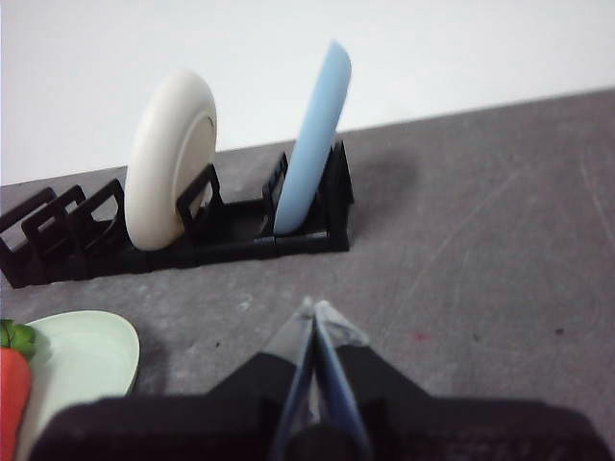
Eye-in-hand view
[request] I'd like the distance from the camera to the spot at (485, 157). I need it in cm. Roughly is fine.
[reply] Roughly 55 cm
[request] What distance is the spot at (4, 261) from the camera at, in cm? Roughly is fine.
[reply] Roughly 49 cm
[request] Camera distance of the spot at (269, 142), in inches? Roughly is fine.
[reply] Roughly 31 in
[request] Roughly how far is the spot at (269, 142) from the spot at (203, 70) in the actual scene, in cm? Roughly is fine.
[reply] Roughly 16 cm
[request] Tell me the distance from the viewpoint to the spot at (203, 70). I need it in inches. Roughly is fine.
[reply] Roughly 30 in
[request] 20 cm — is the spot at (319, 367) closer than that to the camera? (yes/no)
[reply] Yes
